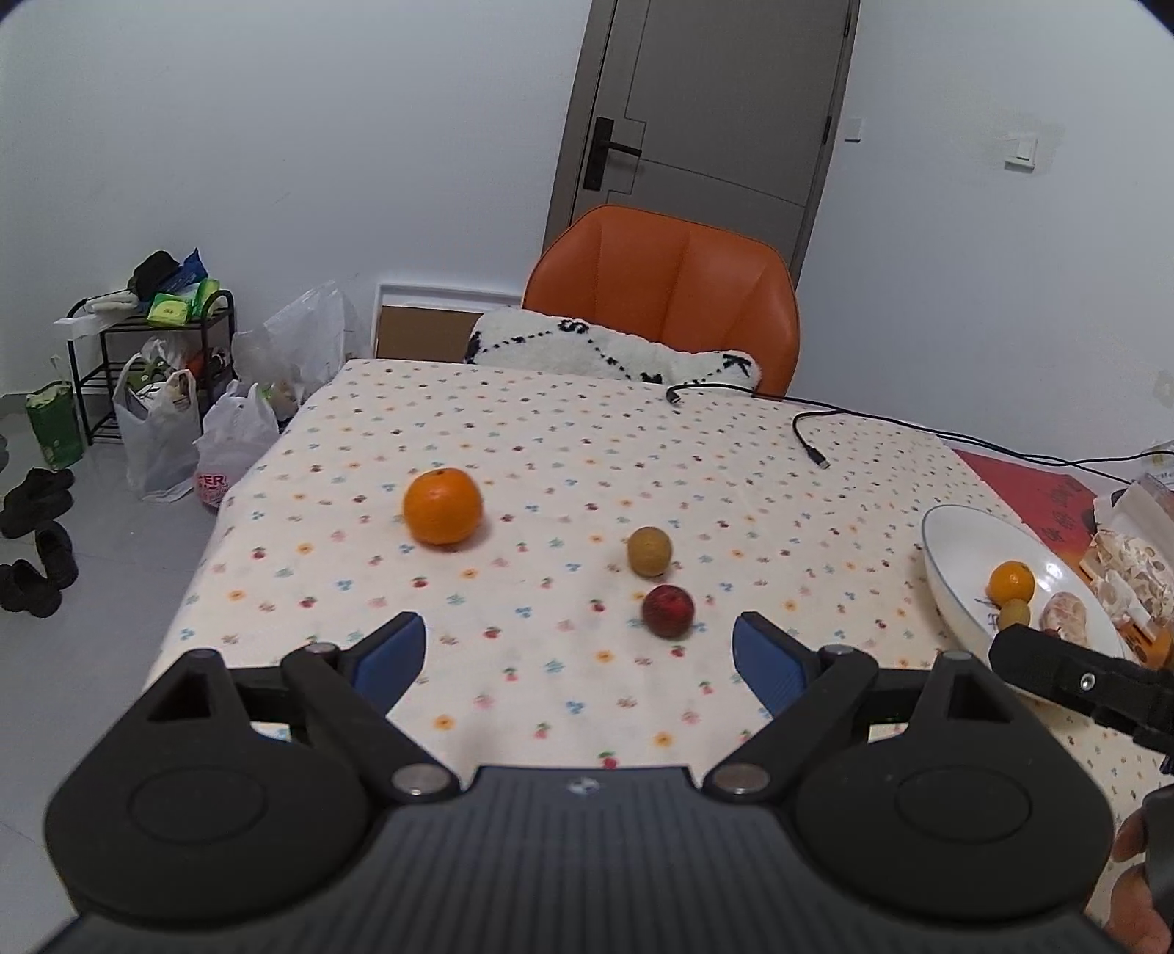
In this picture, how far from the camera is the counter at pixel 558,456?
Options: 8.1 inches | 15.4 inches
15.4 inches
For the orange at pixel 442,507, is its width over 0.94 inches?
Options: Yes | No
Yes
What distance separates the orange at pixel 442,507 from the camera?
Options: 7.3 inches | 10.6 inches | 15.4 inches
10.6 inches
Can you estimate how wide the green fruit at pixel 650,551 actually is?
Options: 0.5 inches | 1.0 inches
1.0 inches
Could a parallel gripper set to 0.6 inches close around the red fruit at pixel 668,610?
Options: Yes | No
No
